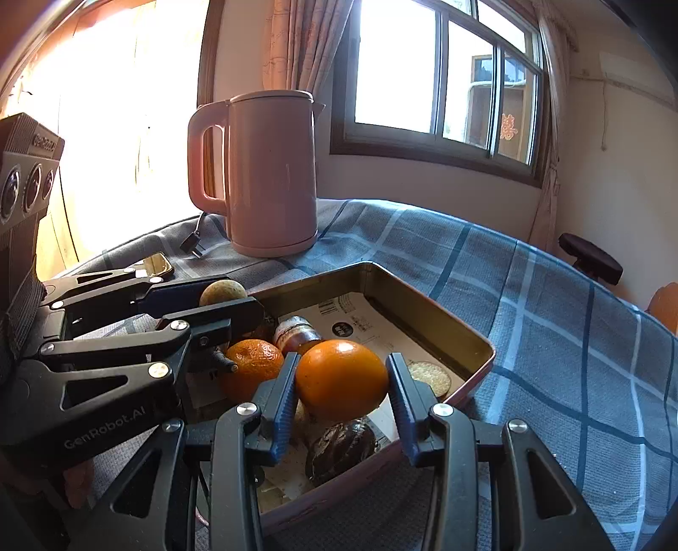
the point at (286, 163) distance from viewpoint: 305 millimeters
depth of the point at (340, 463): 99 millimeters
nearer item, the point at (180, 195) vs the point at (412, 502): The point at (412, 502)
the point at (293, 448) depth value: 137 millimeters
